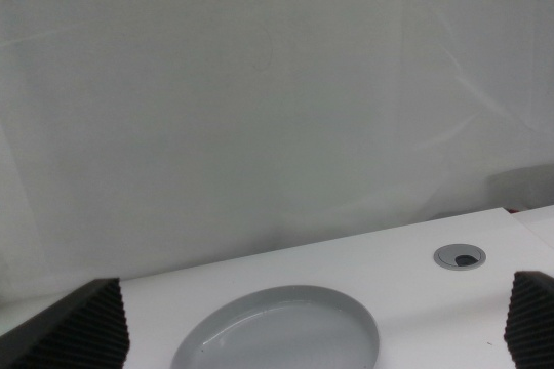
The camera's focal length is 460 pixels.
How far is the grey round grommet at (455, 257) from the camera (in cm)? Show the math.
Physical span ≈ 5.6 cm
Opposite edges: (434, 257), (485, 257)
Span in pixels = 485 - 434 = 51 px
Depth = focal length · physical span / span in pixels = 460 · 5.6 / 51 = 50.5 cm
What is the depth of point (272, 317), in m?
0.482
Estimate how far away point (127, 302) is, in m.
0.561
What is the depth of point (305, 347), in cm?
43.1
